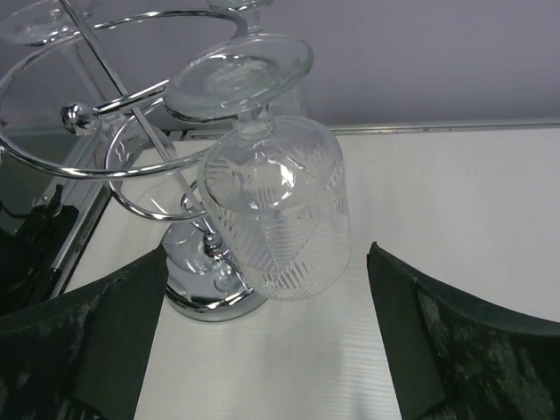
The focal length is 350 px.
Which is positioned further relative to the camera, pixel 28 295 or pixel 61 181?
pixel 61 181

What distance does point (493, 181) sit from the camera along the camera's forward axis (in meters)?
0.381

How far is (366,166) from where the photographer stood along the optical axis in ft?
1.394

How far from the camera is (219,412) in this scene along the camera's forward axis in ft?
0.960

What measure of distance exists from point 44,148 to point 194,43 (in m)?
0.317

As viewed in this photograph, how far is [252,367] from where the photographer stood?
31.0 cm

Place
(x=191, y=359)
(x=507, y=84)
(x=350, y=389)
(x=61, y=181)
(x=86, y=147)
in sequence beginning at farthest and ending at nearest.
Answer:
1. (x=86, y=147)
2. (x=61, y=181)
3. (x=507, y=84)
4. (x=191, y=359)
5. (x=350, y=389)

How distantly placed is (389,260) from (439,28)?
0.384 metres

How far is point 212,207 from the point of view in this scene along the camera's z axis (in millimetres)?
156

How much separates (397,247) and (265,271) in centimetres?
22.4

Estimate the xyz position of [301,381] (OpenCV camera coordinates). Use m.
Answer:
(0.018, 0.146, 0.296)

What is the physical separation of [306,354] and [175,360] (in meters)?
0.123

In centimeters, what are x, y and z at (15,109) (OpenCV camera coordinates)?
(-45.6, -17.4, 59.8)

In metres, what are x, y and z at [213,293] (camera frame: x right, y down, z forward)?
(-0.065, 0.081, 0.342)

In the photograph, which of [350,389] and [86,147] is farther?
[86,147]

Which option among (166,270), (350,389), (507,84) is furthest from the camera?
(507,84)

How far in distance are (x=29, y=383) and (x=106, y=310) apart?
30 millimetres

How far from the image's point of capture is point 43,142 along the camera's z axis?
0.575 m

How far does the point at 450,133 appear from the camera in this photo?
43.5 cm

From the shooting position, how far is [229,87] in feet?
0.404

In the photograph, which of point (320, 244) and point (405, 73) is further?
point (405, 73)

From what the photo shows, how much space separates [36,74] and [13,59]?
0.101ft

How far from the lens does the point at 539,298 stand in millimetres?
302
